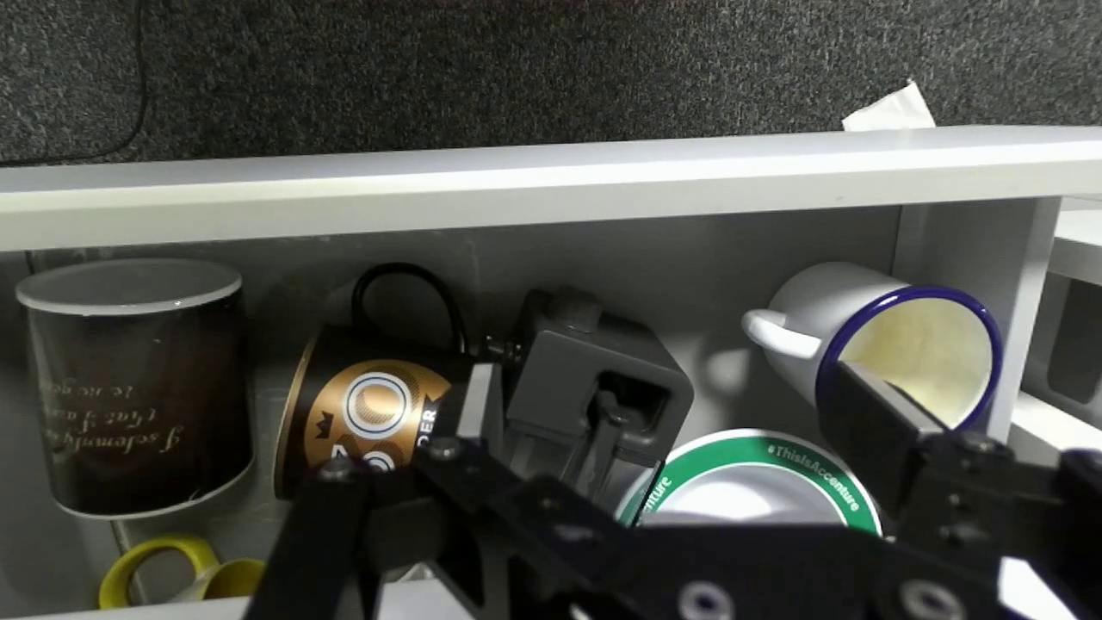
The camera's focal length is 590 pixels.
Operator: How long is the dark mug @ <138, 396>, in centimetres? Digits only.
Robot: 12.2
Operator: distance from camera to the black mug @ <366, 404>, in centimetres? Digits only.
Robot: 26.6
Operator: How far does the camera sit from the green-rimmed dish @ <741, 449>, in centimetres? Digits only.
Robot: 33.9
